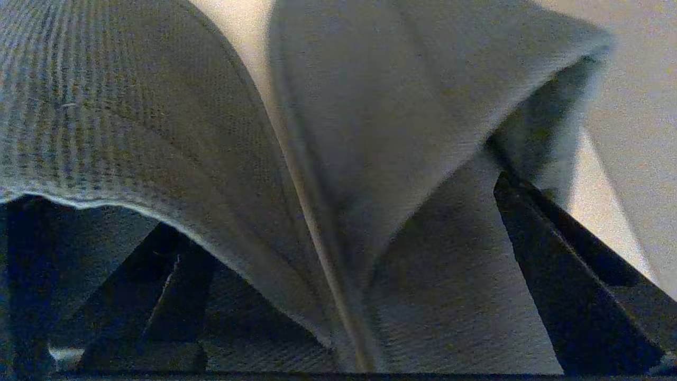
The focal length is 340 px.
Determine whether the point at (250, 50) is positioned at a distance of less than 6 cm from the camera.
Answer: No
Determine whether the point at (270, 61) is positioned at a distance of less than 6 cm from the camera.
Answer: No
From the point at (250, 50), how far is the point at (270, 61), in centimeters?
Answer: About 1.0 cm
